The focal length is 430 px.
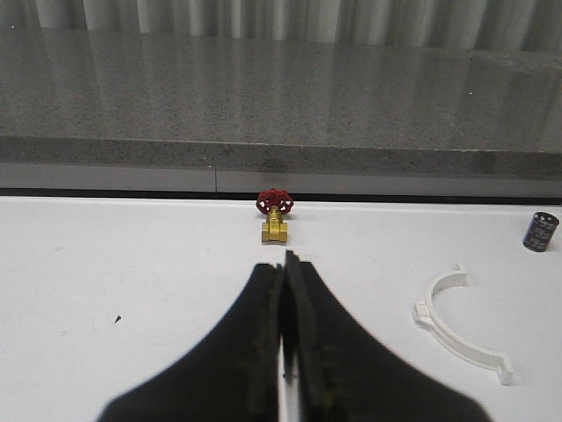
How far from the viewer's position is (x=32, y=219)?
58.9 centimetres

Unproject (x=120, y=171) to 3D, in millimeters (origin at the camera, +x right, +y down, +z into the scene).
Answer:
(-233, -28, 625)

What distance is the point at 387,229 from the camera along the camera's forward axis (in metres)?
0.607

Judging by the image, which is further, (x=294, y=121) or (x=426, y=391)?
(x=294, y=121)

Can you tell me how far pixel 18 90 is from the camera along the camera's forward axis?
730mm

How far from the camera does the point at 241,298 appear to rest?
0.100 meters

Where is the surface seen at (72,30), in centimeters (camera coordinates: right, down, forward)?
(-53.8, -41.4, 111.6)

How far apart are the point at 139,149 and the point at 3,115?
8.74 inches

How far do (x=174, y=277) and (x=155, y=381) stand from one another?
462 millimetres

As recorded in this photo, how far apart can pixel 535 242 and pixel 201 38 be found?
87.6 cm

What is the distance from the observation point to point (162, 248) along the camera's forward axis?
0.551 m

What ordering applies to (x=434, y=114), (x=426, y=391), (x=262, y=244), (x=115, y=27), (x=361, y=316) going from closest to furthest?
1. (x=426, y=391)
2. (x=361, y=316)
3. (x=262, y=244)
4. (x=434, y=114)
5. (x=115, y=27)

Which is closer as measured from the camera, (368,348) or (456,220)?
(368,348)

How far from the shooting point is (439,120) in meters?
0.700

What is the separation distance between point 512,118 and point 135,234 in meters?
0.617

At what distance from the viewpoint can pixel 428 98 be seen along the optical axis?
78.7cm

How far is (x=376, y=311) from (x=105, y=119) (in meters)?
0.470

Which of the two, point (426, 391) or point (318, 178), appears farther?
point (318, 178)

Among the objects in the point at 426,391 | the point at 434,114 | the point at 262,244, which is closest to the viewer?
the point at 426,391

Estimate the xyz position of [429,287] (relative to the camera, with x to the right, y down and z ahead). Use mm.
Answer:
(165, 107, 483)

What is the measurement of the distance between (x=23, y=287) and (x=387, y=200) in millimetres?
495

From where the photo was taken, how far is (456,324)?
1.528 ft

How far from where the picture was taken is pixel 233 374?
0.068m
